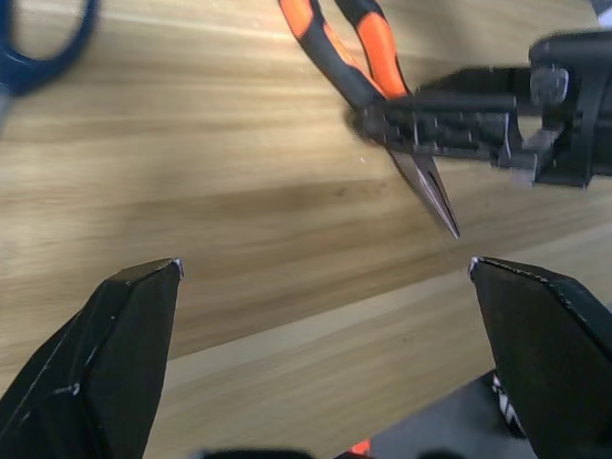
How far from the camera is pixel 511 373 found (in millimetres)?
89

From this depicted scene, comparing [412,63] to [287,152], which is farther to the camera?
[412,63]

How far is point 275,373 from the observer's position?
18.8cm

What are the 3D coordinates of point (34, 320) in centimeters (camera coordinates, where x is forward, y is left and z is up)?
(14.4, 9.2, -3.1)

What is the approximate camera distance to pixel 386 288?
23.4cm

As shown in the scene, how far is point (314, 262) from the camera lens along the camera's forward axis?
0.696 feet

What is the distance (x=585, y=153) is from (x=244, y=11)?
0.175 m

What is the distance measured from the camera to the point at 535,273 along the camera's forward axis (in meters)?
0.086

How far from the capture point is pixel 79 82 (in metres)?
0.173

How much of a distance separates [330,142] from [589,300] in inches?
6.97

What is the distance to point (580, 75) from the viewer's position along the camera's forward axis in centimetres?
18.1

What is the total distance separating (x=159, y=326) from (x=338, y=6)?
0.755 ft

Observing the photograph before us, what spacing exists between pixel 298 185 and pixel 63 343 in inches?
6.35

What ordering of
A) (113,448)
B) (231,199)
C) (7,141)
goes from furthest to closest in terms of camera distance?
(231,199) → (7,141) → (113,448)

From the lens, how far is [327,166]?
23.2cm

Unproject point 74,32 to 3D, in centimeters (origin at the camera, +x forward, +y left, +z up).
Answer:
(17.2, 9.3, 8.0)

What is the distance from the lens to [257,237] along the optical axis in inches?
7.81

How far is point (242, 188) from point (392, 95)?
10.9cm

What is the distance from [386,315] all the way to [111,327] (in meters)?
0.181

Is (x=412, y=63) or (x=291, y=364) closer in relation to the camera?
(x=291, y=364)

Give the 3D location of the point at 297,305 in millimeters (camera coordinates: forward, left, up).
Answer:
(202, 4, -35)

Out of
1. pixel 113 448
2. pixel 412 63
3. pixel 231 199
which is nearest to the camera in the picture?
pixel 113 448
